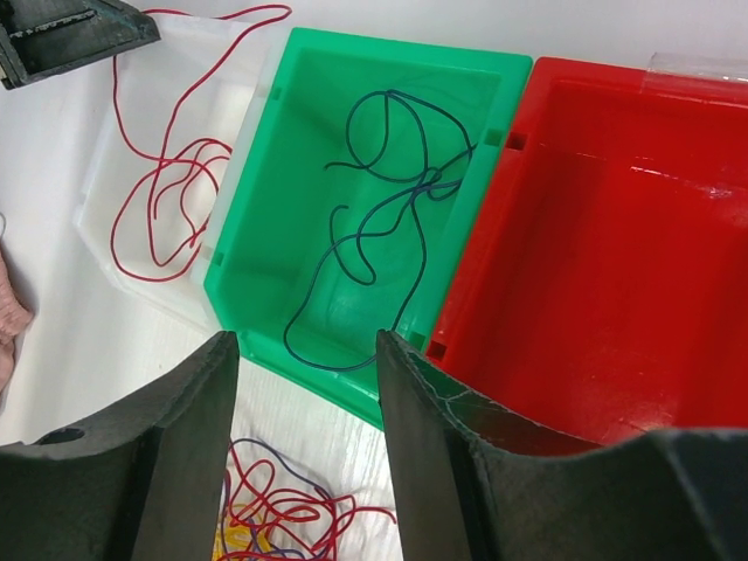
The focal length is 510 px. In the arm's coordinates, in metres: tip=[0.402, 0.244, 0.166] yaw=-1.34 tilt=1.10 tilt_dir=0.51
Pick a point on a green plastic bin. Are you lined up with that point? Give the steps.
Green plastic bin: pixel (338, 67)
Spot straight below the gripper: (436, 346)
Error right in the picture ≈ -0.024 m
Error up in the picture ≈ 0.136 m
Picture right, in the arm's axes = (cos(yaw), sin(yaw)) = (cos(-1.34), sin(-1.34)) = (0.229, -0.973)
Picture up, in the arm's axes = (-sin(yaw), cos(yaw)) = (0.973, 0.229)
Move = error right × picture right + error up × picture up = -0.024 × (0.229, -0.973) + 0.136 × (0.973, 0.229) = (0.127, 0.054) m
Goal = tip + move = (0.402, 0.244) + (0.127, 0.054) = (0.529, 0.298) m
Distance to move = √(0.127² + 0.054²) = 0.138 m
Lined up (within 0.02 m)? 0.138 ≥ 0.02, so no
